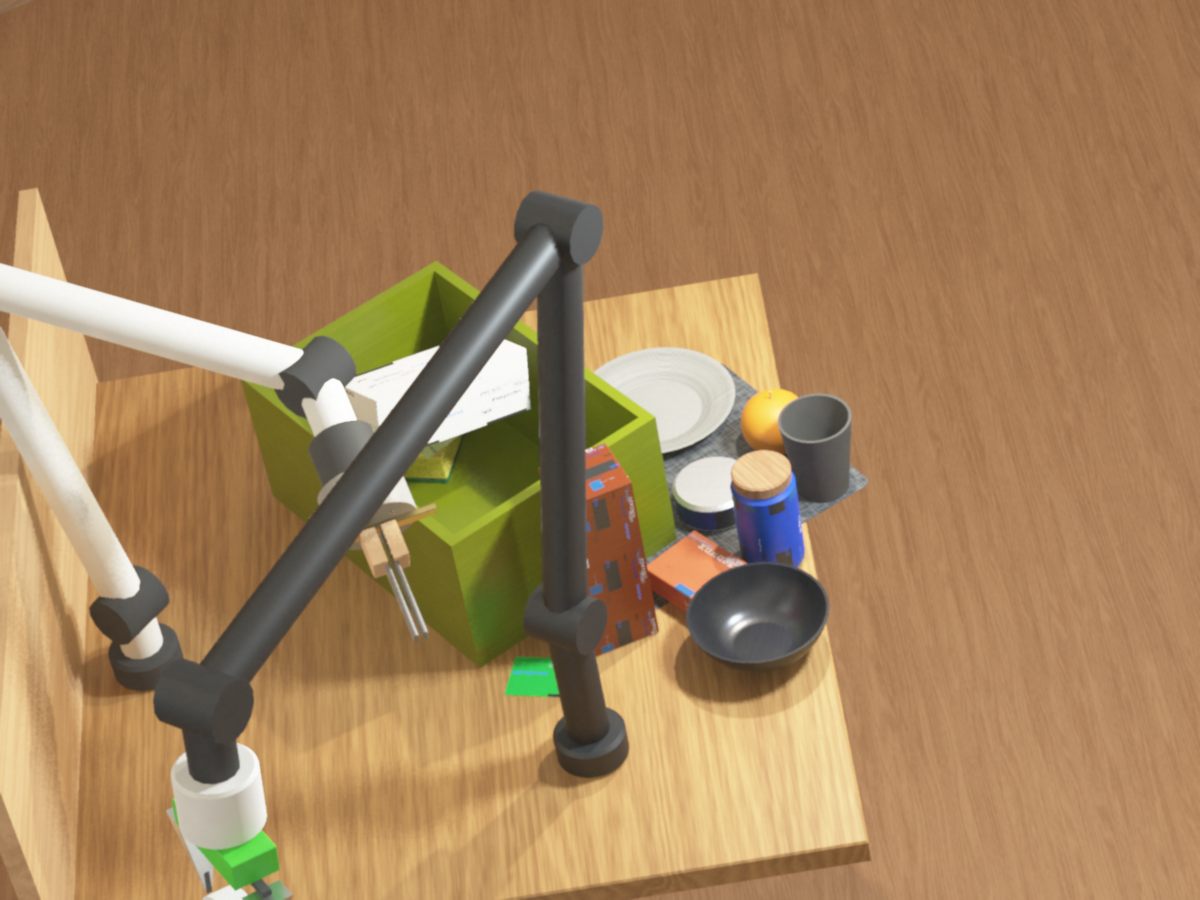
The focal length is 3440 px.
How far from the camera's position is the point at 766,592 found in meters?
3.476

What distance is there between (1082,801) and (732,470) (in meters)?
0.932

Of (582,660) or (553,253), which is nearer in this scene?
(553,253)

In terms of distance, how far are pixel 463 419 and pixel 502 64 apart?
2.056 m

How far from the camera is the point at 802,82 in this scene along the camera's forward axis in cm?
537.3

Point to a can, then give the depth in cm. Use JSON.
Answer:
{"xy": [705, 494], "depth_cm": 357.7}

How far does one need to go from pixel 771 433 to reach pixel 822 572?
0.946 metres

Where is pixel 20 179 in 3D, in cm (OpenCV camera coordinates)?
(-92.4, -43.1, 548.1)

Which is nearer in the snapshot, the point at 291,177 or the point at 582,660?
the point at 582,660

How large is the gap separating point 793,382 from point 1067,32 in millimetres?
899

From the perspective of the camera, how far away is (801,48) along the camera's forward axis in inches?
214.26

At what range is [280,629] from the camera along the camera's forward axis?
9.145 feet

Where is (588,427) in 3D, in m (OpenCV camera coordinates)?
(-0.012, -0.023, 3.590)

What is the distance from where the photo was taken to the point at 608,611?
3440mm

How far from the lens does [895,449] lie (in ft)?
15.418

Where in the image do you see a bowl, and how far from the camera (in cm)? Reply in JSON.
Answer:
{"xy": [758, 616], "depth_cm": 347.4}

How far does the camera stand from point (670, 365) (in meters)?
3.778

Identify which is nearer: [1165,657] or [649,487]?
[649,487]

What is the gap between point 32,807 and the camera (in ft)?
10.515
